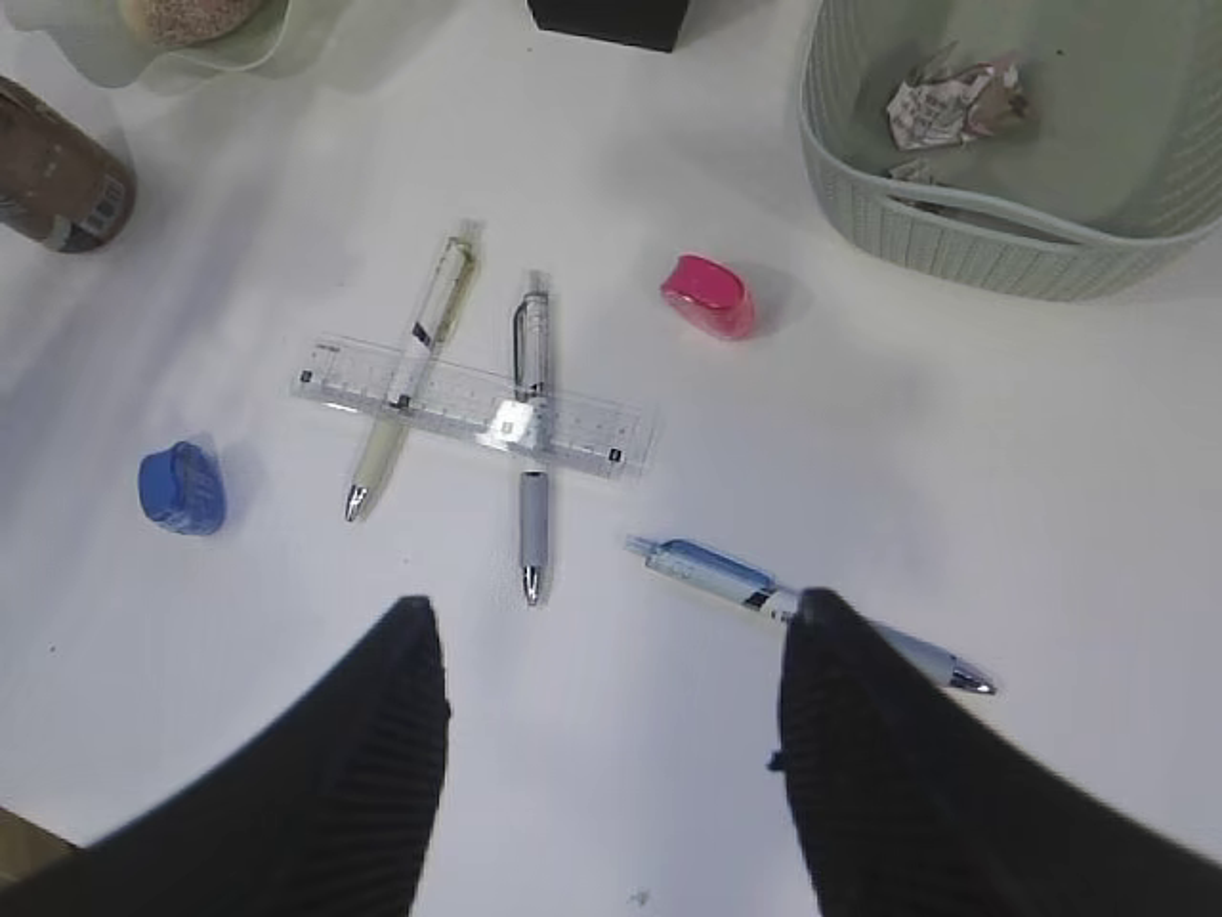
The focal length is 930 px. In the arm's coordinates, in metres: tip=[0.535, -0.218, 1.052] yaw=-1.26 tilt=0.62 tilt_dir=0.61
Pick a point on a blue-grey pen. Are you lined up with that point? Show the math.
Blue-grey pen: pixel (684, 562)
Going straight down, the gripper lands at: (732, 590)
Gap right in the picture ≈ -0.018 m
Gap up in the picture ≈ 0.011 m
Picture right, in the arm's axes = (cos(yaw), sin(yaw)) = (cos(-1.26), sin(-1.26)) = (0.306, -0.952)
Picture up, in the arm's axes = (-sin(yaw), cos(yaw)) = (0.952, 0.306)
Move = gap right × picture right + gap up × picture up = -0.018 × (0.306, -0.952) + 0.011 × (0.952, 0.306) = (0.005, 0.021) m
New position = tip + move = (0.535, -0.218) + (0.005, 0.021) = (0.540, -0.197) m
Length of the move = √(0.005² + 0.021²) = 0.022 m
Lined up (within 0.02 m)? 0.022 ≥ 0.02, so no
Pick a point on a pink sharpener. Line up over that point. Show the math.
Pink sharpener: pixel (707, 291)
Going straight down, the gripper lands at: (732, 590)
Gap right in the picture ≈ -0.005 m
Gap up in the picture ≈ 0.119 m
Picture right, in the arm's axes = (cos(yaw), sin(yaw)) = (cos(-1.26), sin(-1.26)) = (0.306, -0.952)
Picture up, in the arm's axes = (-sin(yaw), cos(yaw)) = (0.952, 0.306)
Move = gap right × picture right + gap up × picture up = -0.005 × (0.306, -0.952) + 0.119 × (0.952, 0.306) = (0.112, 0.041) m
New position = tip + move = (0.535, -0.218) + (0.112, 0.041) = (0.647, -0.177) m
Length of the move = √(0.112² + 0.041²) = 0.119 m
Lined up before the move (within 0.02 m)? 0.119 ≥ 0.02, so no
